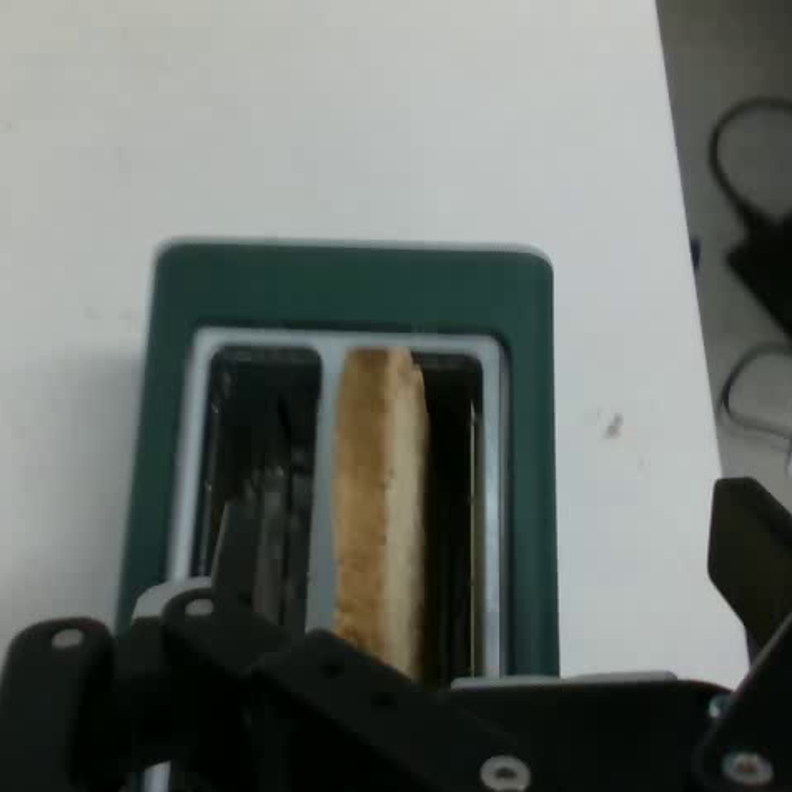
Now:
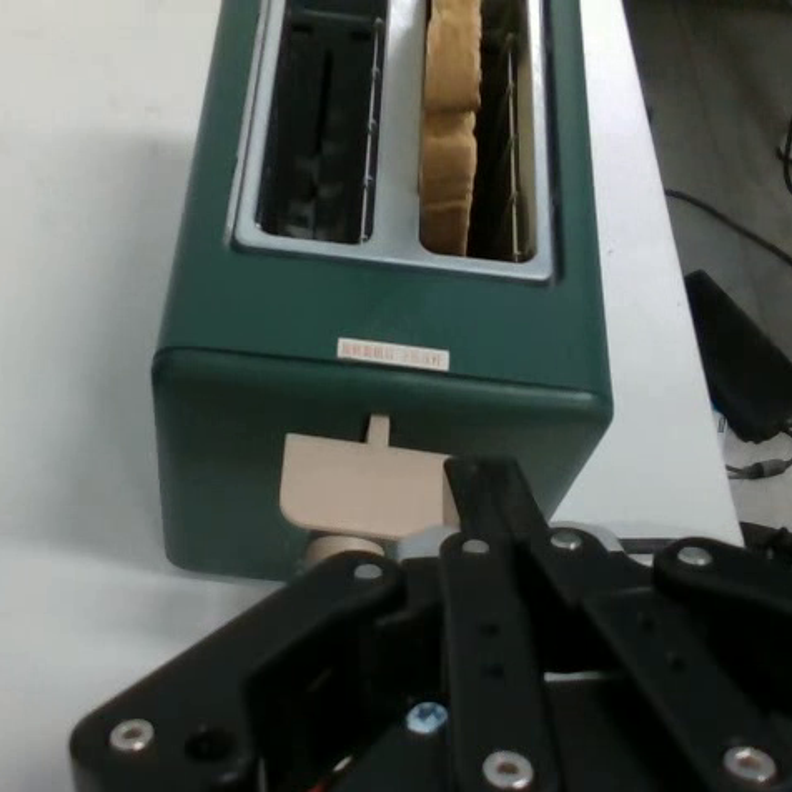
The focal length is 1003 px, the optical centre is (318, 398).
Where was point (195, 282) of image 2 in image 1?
out of view
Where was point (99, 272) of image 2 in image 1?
[85, 533]
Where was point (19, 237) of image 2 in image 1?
[2, 495]
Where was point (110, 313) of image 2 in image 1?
[99, 585]
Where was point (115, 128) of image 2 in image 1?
[94, 340]
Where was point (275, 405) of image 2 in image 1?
out of view
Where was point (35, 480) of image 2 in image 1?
out of view
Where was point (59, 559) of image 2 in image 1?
out of view
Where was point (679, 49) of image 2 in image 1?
out of view
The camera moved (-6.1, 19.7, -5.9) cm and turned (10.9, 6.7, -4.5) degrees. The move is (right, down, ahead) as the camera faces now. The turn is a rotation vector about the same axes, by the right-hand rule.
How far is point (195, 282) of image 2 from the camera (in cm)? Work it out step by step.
In image 1: out of view, so can't triangulate
Estimated depth: about 27.6 cm
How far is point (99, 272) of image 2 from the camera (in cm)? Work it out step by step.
In image 1: (85, 533)
Lens distortion: small
Corrected for the turn = (85, 533) rotated by (-10.9, -6.7, 4.5) degrees = (-75, 718)
Shift in y = 718 - 272 = 446 px
Pixels from centre = 718 - 398 = 320 px
Depth = (focal length * move down - pixels from centre * move ahead) / shift = (1003 * 19.7 - 320 * (-5.9)) / 446 = (19759.1 - (-1888)) / 446 = 21647.1 / 446 = 48.5 cm
